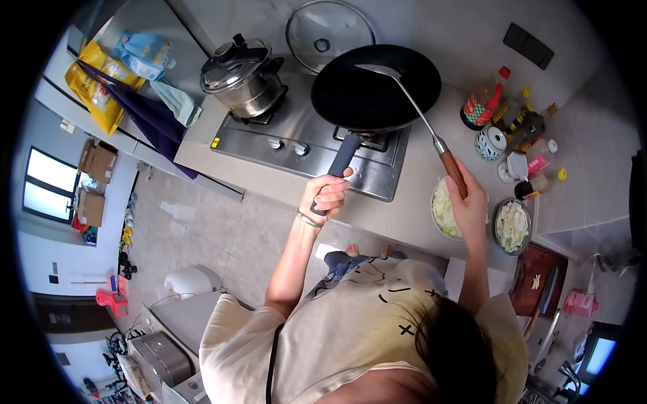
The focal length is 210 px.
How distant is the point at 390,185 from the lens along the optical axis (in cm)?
58.4

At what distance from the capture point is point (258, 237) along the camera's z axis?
1.502 meters

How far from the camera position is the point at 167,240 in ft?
5.221

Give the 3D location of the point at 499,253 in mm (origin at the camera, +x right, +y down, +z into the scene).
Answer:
(573, 173, 520)

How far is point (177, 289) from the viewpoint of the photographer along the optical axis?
3.511 ft

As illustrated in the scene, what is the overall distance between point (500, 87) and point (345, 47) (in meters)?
0.566

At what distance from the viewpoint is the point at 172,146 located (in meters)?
0.721

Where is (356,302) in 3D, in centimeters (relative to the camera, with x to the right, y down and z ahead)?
(3.3, 13.1, 25.1)

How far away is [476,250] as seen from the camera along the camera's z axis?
272 millimetres

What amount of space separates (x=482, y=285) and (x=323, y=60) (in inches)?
36.01

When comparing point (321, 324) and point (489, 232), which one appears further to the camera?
point (489, 232)

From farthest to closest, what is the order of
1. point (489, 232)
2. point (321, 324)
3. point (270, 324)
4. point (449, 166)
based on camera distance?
point (489, 232) > point (449, 166) > point (270, 324) > point (321, 324)

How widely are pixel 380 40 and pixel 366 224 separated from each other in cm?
60.4

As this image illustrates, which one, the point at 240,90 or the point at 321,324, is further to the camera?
the point at 240,90

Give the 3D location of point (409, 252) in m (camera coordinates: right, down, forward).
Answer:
(0.535, 0.338, 1.328)

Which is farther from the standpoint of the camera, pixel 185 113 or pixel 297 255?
pixel 185 113

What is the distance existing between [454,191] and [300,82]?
0.838 metres

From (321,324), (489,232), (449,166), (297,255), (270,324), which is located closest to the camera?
(321,324)

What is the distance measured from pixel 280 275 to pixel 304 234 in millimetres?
95

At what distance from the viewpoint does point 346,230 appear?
1.463 metres

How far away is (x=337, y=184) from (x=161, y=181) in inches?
101.19

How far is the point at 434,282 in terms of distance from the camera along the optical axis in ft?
1.486

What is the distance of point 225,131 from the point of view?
0.721m
